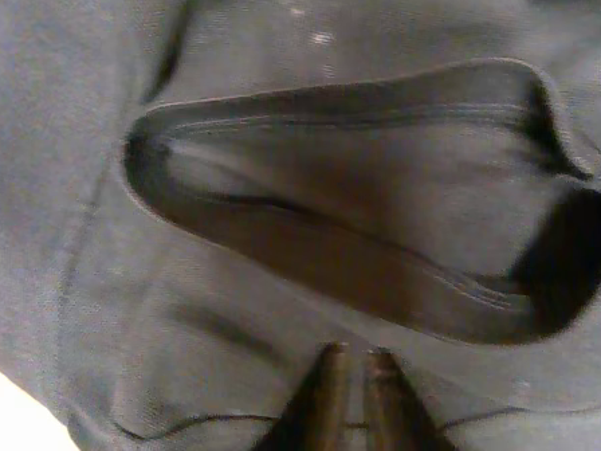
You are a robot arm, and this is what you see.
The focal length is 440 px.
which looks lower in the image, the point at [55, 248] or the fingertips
the fingertips

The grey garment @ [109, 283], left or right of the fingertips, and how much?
3.3 inches left

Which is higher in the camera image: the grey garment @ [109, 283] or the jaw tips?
the grey garment @ [109, 283]

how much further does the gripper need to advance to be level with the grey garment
1.9 inches

